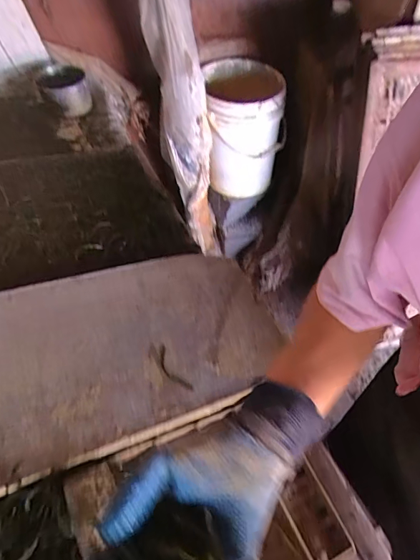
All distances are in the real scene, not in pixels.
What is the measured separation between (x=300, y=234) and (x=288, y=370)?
4.200ft

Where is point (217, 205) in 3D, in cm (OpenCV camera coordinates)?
(3.9, -26.3, 154.3)

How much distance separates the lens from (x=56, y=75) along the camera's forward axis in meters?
1.193

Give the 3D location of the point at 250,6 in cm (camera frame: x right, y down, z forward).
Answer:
(11.4, -70.7, 114.1)

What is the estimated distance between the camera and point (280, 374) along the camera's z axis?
341mm

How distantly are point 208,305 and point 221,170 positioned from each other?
2.693 ft

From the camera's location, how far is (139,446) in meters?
0.528

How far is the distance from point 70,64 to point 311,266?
1.014m

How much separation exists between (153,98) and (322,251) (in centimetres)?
80.2

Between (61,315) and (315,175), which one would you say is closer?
(61,315)

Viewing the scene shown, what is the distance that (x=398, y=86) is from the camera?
0.994 meters

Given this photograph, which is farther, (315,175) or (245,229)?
(245,229)

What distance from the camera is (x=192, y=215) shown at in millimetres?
1559

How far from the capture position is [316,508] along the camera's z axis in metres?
0.523

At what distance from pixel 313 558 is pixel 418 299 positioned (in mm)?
388

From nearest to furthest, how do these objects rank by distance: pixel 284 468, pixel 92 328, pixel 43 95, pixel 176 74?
pixel 284 468 < pixel 92 328 < pixel 176 74 < pixel 43 95

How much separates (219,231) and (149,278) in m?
0.938

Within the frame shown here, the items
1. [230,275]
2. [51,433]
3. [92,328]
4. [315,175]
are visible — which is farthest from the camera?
[315,175]

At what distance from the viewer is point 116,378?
1.911 ft

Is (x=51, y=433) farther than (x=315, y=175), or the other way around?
(x=315, y=175)

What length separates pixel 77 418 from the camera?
53.9 cm

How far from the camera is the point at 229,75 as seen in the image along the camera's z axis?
1.239 m

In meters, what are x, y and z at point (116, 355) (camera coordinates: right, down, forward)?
(-0.133, 0.114, 0.613)
